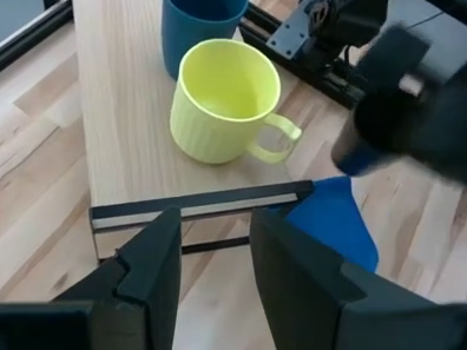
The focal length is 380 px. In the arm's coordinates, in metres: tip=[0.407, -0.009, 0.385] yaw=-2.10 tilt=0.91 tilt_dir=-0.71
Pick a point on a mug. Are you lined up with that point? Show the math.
Mug: pixel (227, 101)
Going straight down, the gripper lands at: (116, 344)
Gap right in the image ≈ 0.076 m
Gap up in the image ≈ 0.202 m
Image right, in the arm's axes = (cos(yaw), sin(yaw)) = (cos(-2.10), sin(-2.10)) = (-0.505, -0.863)
Image up, in the arm's axes = (-sin(yaw), cos(yaw)) = (0.863, -0.505)
Move = gap right × image right + gap up × image up = 0.076 × (-0.505, -0.863) + 0.202 × (0.863, -0.505) = (0.136, -0.168) m
New position = tip + move = (0.407, -0.009) + (0.136, -0.168) = (0.543, -0.177) m
Length of the move = √(0.136² + (-0.168)²) = 0.216 m
Lined up (within 0.02 m)? 0.216 ≥ 0.02, so no
